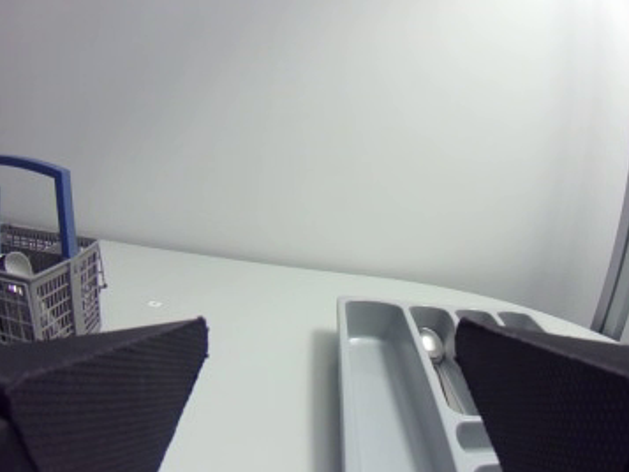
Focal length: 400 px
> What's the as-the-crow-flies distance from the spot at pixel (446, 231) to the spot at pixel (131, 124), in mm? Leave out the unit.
707
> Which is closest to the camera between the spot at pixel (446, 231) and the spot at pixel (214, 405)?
spot at pixel (214, 405)
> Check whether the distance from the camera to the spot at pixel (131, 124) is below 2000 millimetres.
Yes.
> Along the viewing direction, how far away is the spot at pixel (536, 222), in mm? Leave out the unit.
786
